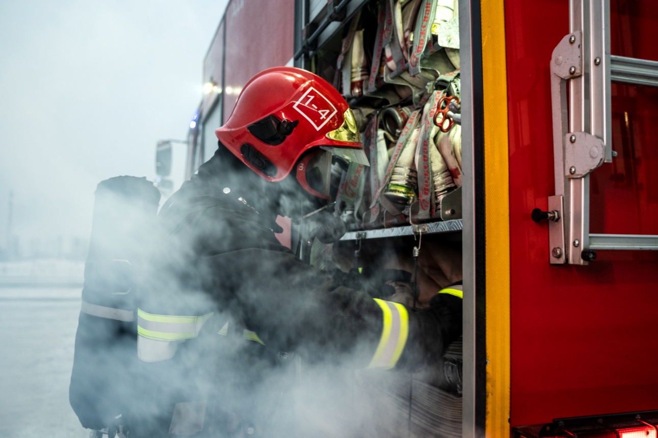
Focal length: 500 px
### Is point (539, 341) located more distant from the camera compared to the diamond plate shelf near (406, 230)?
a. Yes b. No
b. No

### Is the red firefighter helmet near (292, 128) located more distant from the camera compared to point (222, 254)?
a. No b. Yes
b. Yes

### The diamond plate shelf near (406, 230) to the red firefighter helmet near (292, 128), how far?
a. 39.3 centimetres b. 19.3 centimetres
a. 39.3 centimetres

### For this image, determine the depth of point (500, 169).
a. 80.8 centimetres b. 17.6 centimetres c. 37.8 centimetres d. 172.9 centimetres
a. 80.8 centimetres

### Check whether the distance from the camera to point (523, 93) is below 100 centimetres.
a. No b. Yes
b. Yes

